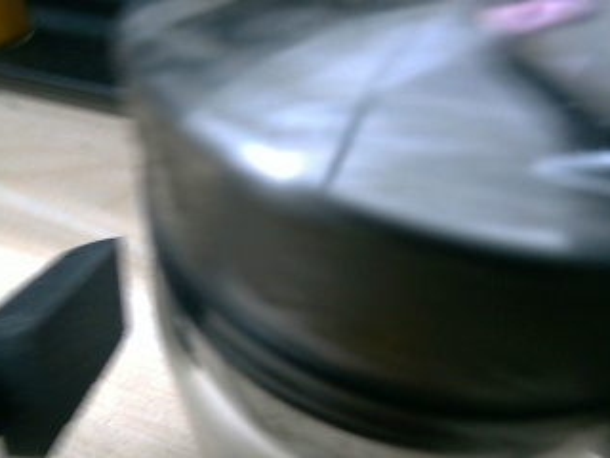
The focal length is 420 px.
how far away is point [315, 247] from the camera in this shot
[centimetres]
Looks like 16.1 centimetres.

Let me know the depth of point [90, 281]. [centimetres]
Around 6.2 centimetres.

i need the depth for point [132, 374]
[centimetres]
It's roughly 11.7 centimetres from the lens.

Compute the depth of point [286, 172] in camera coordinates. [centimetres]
The depth is 18.4 centimetres.

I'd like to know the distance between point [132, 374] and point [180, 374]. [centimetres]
~2.5 centimetres

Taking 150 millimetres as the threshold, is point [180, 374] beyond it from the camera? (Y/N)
N

